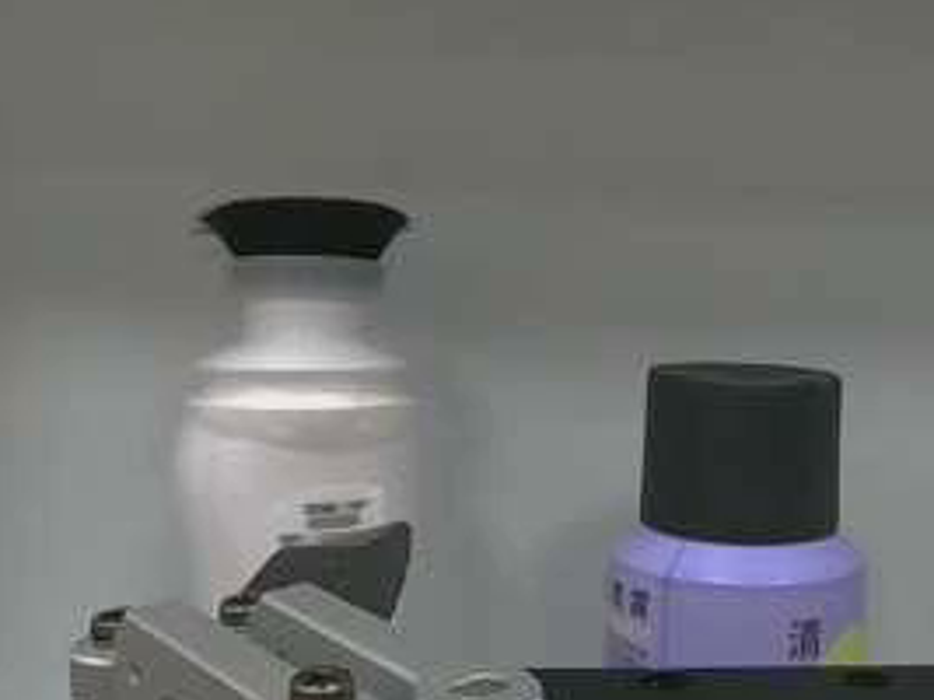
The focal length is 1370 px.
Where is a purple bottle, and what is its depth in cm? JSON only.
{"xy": [739, 572], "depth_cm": 21.5}
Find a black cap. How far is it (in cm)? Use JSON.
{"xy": [739, 439], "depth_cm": 21.9}
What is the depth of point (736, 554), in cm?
21.7
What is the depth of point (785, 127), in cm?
28.4
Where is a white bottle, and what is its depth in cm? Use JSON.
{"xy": [295, 456], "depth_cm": 21.7}
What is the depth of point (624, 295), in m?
0.283
